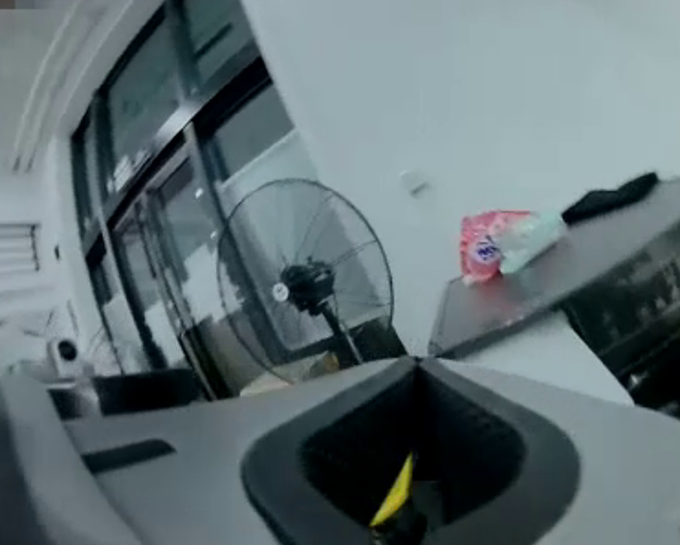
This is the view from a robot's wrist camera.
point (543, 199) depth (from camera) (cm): 88
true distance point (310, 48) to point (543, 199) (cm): 139
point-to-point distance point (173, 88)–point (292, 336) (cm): 236
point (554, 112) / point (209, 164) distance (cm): 223
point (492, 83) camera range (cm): 87
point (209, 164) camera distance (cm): 199
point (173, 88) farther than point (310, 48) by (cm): 90
